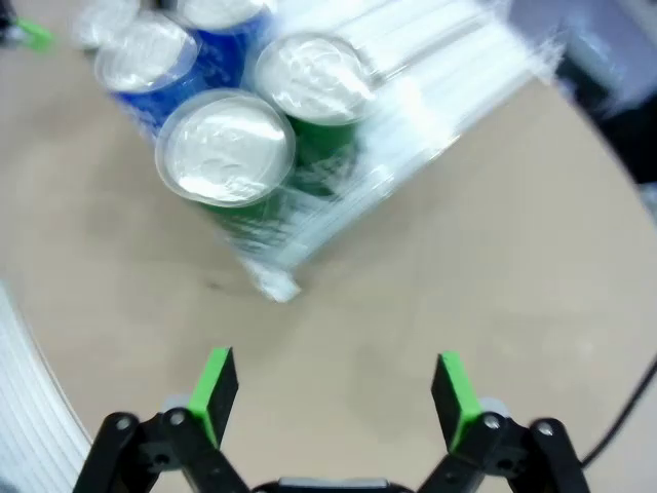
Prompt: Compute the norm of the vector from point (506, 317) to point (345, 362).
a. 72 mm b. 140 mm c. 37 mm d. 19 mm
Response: b

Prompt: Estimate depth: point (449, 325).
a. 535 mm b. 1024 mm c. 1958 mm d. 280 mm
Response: d

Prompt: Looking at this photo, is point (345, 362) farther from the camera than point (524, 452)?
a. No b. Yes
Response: b

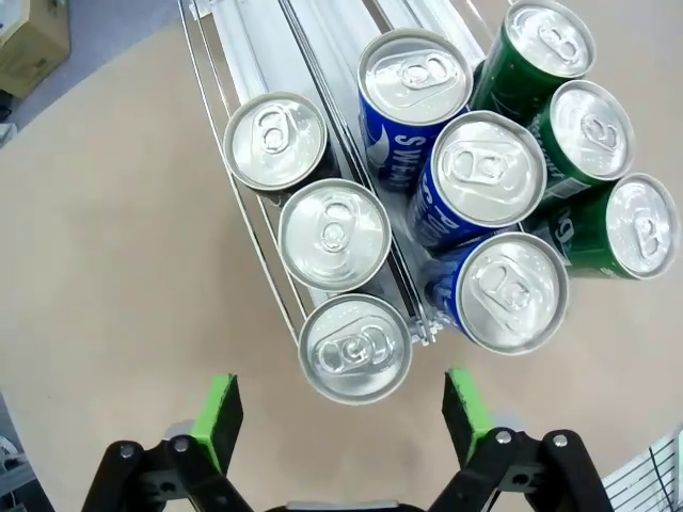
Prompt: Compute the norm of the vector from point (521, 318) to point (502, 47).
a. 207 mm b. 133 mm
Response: b

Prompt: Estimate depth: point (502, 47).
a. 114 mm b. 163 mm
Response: b

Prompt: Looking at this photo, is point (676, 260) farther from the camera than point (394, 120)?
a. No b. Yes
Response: b

